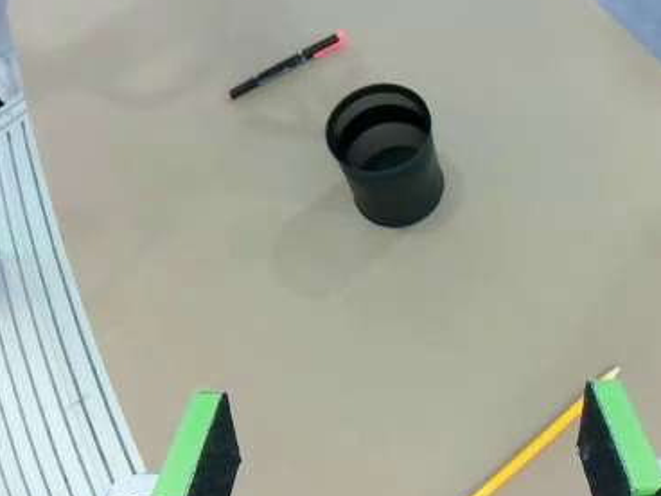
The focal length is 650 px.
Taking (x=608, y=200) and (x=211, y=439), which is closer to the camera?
(x=211, y=439)

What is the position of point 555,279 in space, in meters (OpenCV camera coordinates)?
(0.182, 0.027, 0.507)

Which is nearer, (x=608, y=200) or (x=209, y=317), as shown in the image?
(x=608, y=200)

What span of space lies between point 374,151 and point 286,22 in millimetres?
225

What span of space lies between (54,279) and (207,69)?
34.5 centimetres

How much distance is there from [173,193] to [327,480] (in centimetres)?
31.5

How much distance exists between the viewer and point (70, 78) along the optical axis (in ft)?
2.445

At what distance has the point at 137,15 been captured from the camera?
75.9 centimetres

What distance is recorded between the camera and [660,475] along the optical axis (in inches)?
3.71

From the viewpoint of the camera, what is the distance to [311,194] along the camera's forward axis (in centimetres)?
59.5

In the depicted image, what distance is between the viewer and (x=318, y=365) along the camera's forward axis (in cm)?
53.2

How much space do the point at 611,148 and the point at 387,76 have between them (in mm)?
229

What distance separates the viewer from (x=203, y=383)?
0.550 metres

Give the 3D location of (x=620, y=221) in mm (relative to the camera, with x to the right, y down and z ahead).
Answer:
(244, -21, 511)

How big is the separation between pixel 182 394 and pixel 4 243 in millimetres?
472

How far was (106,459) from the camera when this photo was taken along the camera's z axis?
2.268ft

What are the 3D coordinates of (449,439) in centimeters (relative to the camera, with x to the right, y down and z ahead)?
(9.0, 14.8, 48.2)

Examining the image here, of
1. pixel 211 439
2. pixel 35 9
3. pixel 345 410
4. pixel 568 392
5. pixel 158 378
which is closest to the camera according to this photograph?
pixel 211 439

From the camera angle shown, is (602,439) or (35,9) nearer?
(602,439)

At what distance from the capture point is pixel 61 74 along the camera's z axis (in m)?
0.753

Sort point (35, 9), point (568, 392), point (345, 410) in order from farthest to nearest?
point (35, 9), point (345, 410), point (568, 392)

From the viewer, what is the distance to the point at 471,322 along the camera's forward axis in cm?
51.3

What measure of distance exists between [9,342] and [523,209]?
65.9 centimetres
